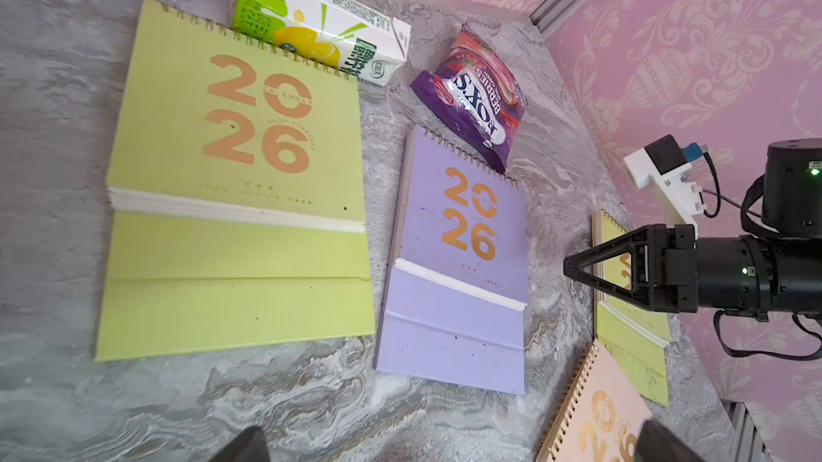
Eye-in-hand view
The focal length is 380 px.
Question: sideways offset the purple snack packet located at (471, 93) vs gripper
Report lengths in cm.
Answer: Estimate: 1.8 centimeters right.

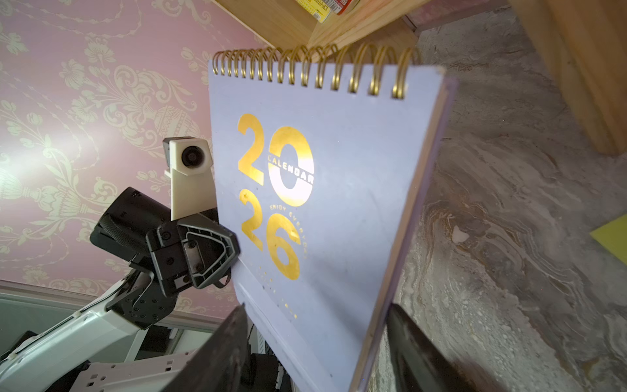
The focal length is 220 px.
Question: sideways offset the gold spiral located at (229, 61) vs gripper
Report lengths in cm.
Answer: Estimate: 4.8 centimeters left.

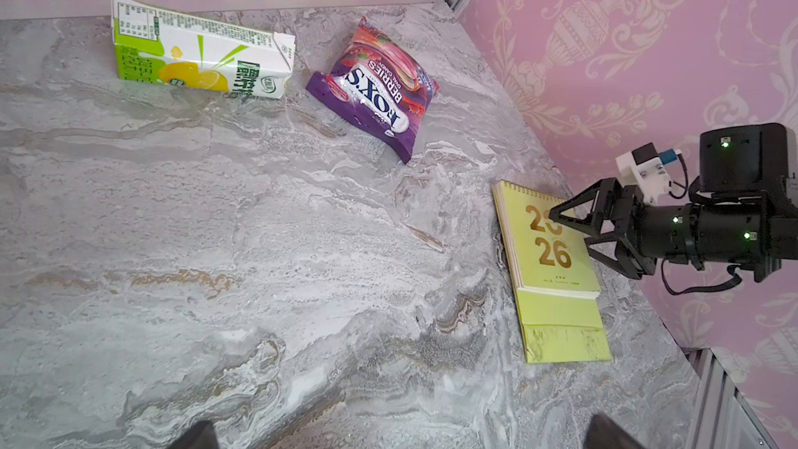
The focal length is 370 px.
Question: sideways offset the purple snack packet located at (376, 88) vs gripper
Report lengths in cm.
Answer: Estimate: 3.0 centimeters left.

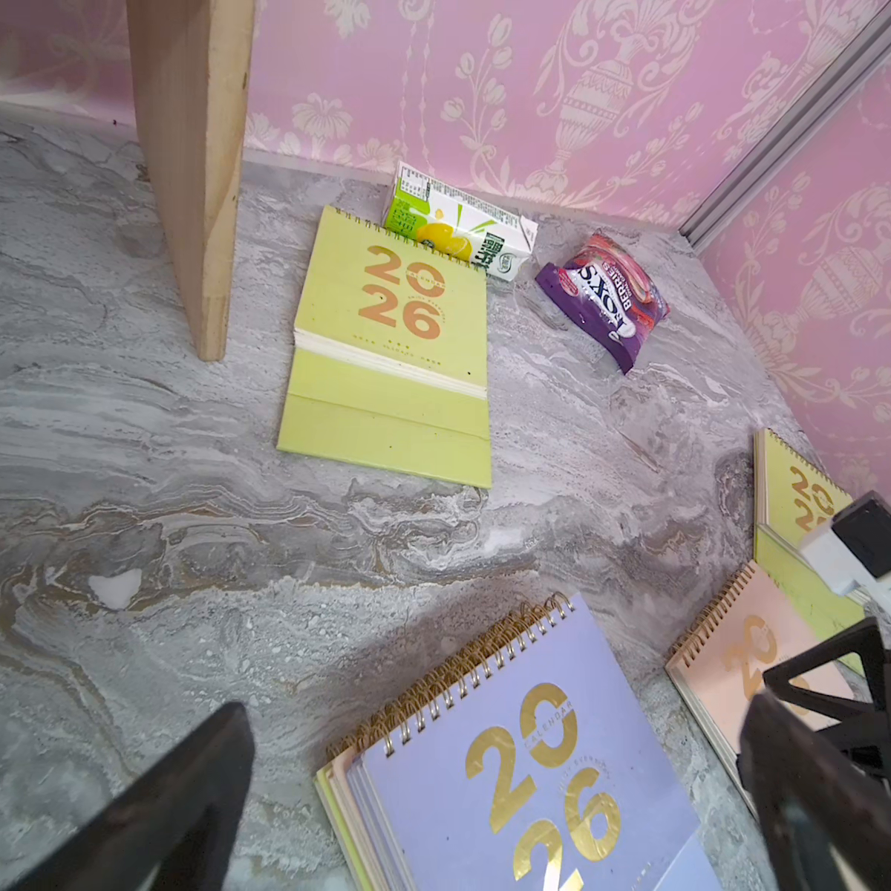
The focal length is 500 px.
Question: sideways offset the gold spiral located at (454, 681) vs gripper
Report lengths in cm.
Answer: Estimate: 2.3 centimeters left.

